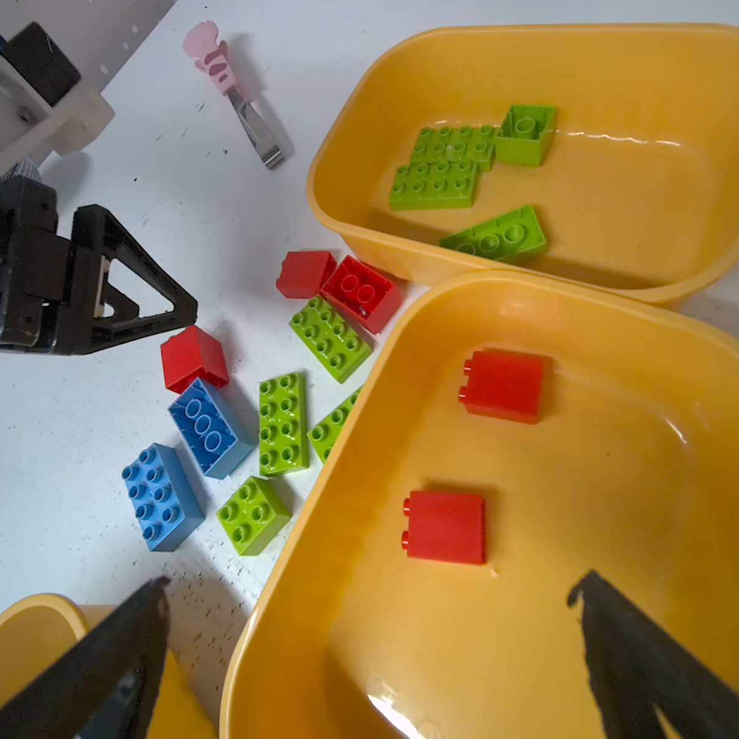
> Please identify whether the red lego near (446, 527) or the yellow tray near (655, 481) is closer to the gripper's fingertips.
the red lego
> In the camera's frame, what displacement brings the yellow tray near (655, 481) to where the light blue lego near (166, 506) is? Give left/right, up/down and forward/back. In mm, please. Roughly is fine.
left by 277 mm, down by 35 mm, forward by 72 mm
